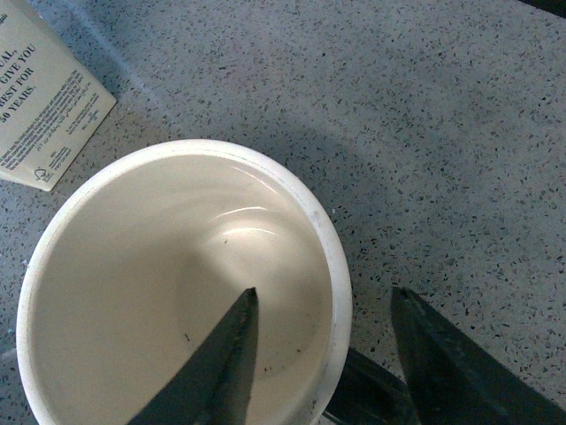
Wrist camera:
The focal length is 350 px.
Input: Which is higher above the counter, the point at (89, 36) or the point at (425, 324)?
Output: The point at (425, 324)
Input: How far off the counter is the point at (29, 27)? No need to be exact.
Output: 7 centimeters
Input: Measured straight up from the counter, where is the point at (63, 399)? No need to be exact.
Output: 8 centimeters
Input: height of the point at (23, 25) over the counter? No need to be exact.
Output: 7 centimeters
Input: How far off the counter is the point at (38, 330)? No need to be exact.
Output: 8 centimeters
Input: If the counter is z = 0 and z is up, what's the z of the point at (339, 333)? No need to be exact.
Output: 8 centimeters
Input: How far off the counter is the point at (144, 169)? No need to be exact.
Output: 8 centimeters
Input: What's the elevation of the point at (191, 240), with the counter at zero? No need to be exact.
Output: 2 centimeters
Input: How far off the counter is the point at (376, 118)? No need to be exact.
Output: 0 centimeters
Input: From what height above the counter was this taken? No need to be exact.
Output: 18 centimeters
